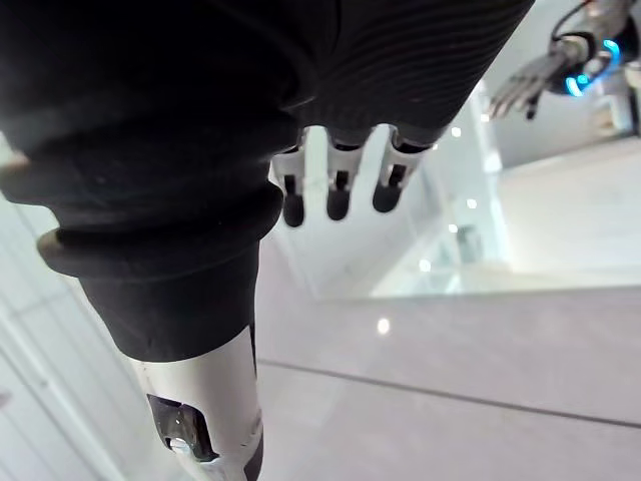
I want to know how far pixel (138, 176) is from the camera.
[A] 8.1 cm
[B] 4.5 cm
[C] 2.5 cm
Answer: B
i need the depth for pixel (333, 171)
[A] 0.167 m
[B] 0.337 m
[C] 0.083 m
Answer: A
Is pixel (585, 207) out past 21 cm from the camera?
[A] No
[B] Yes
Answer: B
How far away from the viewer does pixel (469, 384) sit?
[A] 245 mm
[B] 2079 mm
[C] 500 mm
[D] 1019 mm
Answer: C
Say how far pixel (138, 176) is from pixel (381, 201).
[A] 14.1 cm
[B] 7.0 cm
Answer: A
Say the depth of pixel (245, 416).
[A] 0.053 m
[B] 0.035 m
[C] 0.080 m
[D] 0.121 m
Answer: C
